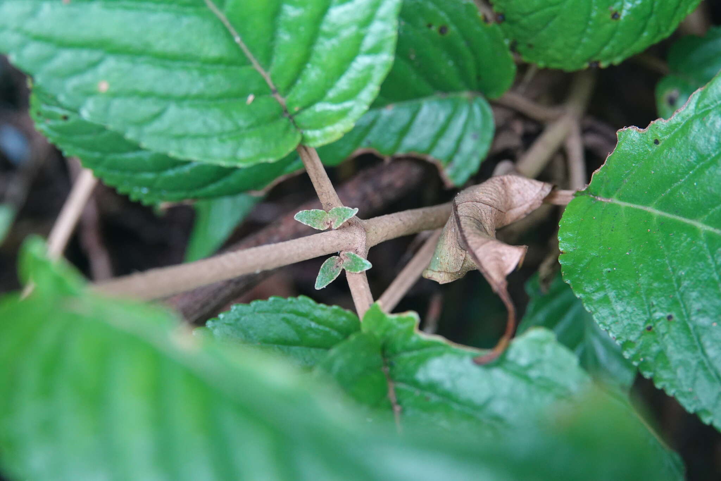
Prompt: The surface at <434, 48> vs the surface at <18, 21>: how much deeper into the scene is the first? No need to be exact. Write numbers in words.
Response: Five centimetres.

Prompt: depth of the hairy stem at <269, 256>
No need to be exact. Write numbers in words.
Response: Thirteen centimetres.

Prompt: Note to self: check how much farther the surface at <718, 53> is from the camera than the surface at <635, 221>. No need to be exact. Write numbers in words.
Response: Three centimetres.

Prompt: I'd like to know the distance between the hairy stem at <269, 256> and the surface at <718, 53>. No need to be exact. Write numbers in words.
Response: Thirteen centimetres.

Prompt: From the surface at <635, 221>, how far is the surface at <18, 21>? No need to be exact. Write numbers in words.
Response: Twelve centimetres.

